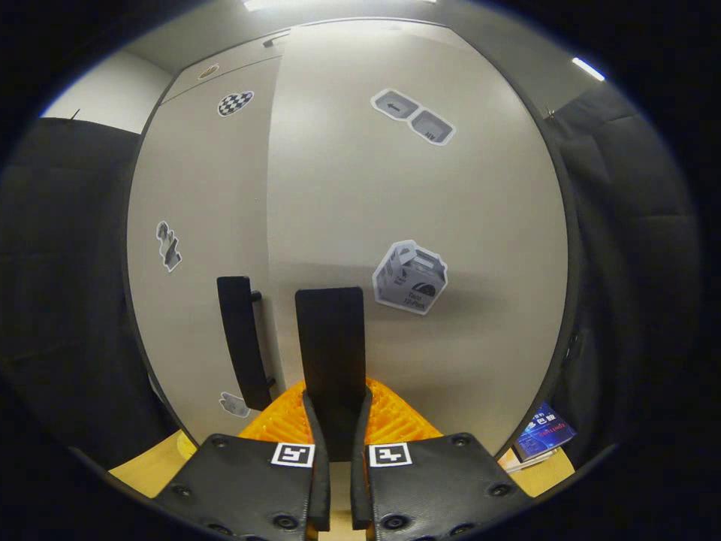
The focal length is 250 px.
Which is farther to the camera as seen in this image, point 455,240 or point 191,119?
point 191,119

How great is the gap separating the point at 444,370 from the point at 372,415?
8.3 centimetres

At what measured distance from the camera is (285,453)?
0.053 meters

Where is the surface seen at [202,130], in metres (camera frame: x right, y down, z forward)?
(-0.178, -0.188, 0.191)

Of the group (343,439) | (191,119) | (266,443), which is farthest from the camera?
(191,119)

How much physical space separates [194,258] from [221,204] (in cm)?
6.7

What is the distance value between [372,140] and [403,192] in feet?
0.152

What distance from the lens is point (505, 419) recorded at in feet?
0.537

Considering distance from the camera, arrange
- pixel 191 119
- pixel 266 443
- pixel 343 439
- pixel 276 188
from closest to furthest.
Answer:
pixel 266 443 → pixel 343 439 → pixel 276 188 → pixel 191 119

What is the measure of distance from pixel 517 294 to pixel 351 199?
137 mm

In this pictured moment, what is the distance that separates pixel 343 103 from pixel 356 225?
0.359 feet

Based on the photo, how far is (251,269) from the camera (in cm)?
19.5

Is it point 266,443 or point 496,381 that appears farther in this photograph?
point 496,381

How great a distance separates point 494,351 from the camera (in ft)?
0.498

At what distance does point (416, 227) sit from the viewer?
14.3cm

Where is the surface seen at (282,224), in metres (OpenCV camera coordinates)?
(-0.048, -0.033, 0.143)

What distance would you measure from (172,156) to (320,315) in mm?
288

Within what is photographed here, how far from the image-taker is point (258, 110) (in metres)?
0.185

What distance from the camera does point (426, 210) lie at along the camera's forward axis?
14.3 cm

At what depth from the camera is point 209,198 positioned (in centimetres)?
19.4

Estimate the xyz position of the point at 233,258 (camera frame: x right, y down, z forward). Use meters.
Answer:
(-0.112, -0.013, 0.195)

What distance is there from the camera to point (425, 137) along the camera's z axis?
5.51 inches

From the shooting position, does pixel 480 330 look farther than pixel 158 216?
No
